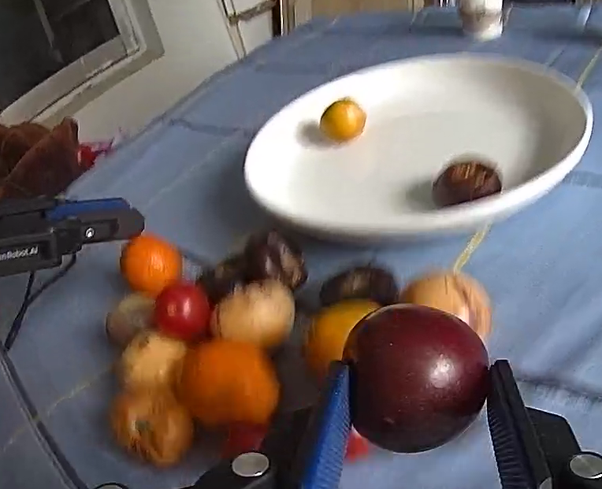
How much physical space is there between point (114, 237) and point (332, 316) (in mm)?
154

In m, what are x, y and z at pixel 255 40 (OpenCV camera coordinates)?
(-0.202, -0.761, 1.724)

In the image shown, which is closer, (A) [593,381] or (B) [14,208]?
(A) [593,381]

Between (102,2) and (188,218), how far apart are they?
1.354 m

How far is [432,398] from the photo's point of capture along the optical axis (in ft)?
0.368

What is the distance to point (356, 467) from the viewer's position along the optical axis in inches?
7.42

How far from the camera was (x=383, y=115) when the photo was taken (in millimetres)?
423

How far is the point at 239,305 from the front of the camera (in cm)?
24.0

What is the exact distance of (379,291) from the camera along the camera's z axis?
0.242 meters

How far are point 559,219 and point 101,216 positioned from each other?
0.918 feet

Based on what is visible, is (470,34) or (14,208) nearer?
(14,208)

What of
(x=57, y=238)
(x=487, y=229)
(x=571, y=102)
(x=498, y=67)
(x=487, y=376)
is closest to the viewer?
(x=487, y=376)

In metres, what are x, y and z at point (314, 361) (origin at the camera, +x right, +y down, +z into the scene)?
(0.005, 0.050, 0.206)

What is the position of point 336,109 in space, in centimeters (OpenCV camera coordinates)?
(2.6, -10.9, 38.3)

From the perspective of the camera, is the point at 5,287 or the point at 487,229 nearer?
the point at 487,229

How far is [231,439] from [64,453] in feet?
0.388

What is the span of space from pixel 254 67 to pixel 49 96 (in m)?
0.963

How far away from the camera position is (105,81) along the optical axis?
1.393 m

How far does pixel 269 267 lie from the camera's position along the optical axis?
273 millimetres

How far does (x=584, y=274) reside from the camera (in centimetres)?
22.5

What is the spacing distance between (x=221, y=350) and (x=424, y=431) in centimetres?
12.1

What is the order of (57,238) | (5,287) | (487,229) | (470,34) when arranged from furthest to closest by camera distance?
1. (470,34)
2. (5,287)
3. (487,229)
4. (57,238)

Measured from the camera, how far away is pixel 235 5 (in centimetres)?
160.6
